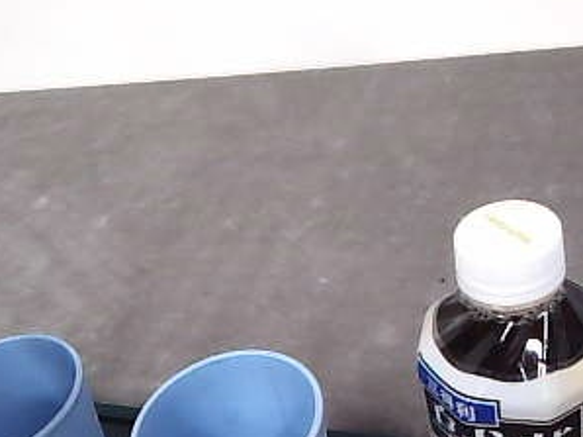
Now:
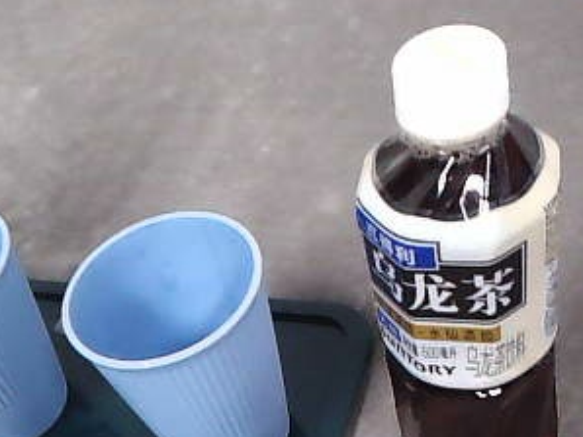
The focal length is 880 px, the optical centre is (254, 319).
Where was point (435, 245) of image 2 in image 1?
[495, 404]
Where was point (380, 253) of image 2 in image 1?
[440, 406]
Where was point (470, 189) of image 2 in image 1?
[529, 351]
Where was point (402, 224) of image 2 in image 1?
[462, 382]
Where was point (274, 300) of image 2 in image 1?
[332, 434]
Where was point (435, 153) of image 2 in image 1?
[494, 317]
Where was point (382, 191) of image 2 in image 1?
[443, 349]
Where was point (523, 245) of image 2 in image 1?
[581, 406]
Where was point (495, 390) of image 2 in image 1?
out of view
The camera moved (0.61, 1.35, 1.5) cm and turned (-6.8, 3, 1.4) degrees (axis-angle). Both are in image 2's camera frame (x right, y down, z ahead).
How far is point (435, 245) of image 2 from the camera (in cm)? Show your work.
Same point in image 1: (495, 404)
Lens distortion: small
Without the rotation = (495, 404) rotated by (6.8, -3, -1.4) degrees = (446, 294)
Disparity in y = 294 - 245 = 49 px
Pixels from centre = 294 - 319 = -25 px
Depth = (focal length * move down - pixels from centre * move ahead) / disparity = (880 * 1.35 - (-25) * 1.5) / 49 = (1188 - (-37.5)) / 49 = 1225.5 / 49 = 25.0 cm
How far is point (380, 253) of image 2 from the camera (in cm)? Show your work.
Same point in image 1: (440, 406)
Lens distortion: small
Without the rotation = (440, 406) rotated by (6.8, -3, -1.4) degrees = (392, 297)
Disparity in y = 297 - 253 = 44 px
Pixels from centre = 297 - 319 = -22 px
Depth = (focal length * move down - pixels from centre * move ahead) / disparity = (880 * 1.35 - (-22) * 1.5) / 44 = (1188 - (-33)) / 44 = 1221 / 44 = 27.8 cm
